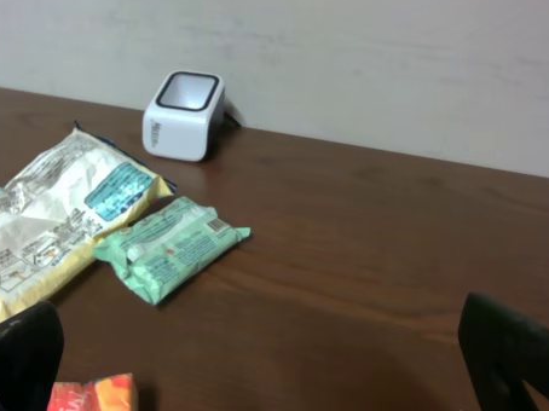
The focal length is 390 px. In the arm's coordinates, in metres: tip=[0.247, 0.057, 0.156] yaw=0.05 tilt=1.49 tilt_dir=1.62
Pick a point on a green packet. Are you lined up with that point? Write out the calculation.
Green packet: at (157, 252)
Going straight down, the gripper lands: below the image
Error right in the image ≈ -0.072 m
Error up in the image ≈ 0.188 m
Image right, in the arm's axes = (cos(yaw), sin(yaw)) = (cos(0.05), sin(0.05)) = (0.999, 0.050)
Image up, in the arm's axes = (-sin(yaw), cos(yaw)) = (-0.050, 0.999)
Move = error right × image right + error up × image up = -0.072 × (0.999, 0.050) + 0.188 × (-0.050, 0.999) = (-0.081, 0.184) m
Goal = tip + move = (0.247, 0.057) + (-0.081, 0.184) = (0.166, 0.241) m
Length of the move = √((-0.081)² + 0.184²) = 0.201 m
Lined up (within 0.02 m)? 0.201 ≥ 0.02, so no
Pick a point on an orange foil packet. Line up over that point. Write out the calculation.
Orange foil packet: at (109, 392)
Going straight down, the gripper lands: below the image
Error right in the image ≈ -0.072 m
Error up in the image ≈ 0.066 m
Image right, in the arm's axes = (cos(yaw), sin(yaw)) = (cos(0.05), sin(0.05)) = (0.999, 0.050)
Image up, in the arm's axes = (-sin(yaw), cos(yaw)) = (-0.050, 0.999)
Move = error right × image right + error up × image up = -0.072 × (0.999, 0.050) + 0.066 × (-0.050, 0.999) = (-0.075, 0.062) m
Goal = tip + move = (0.247, 0.057) + (-0.075, 0.062) = (0.172, 0.119) m
Length of the move = √((-0.075)² + 0.062²) = 0.097 m
Lined up to begin with (within 0.02 m)? 0.097 ≥ 0.02, so no
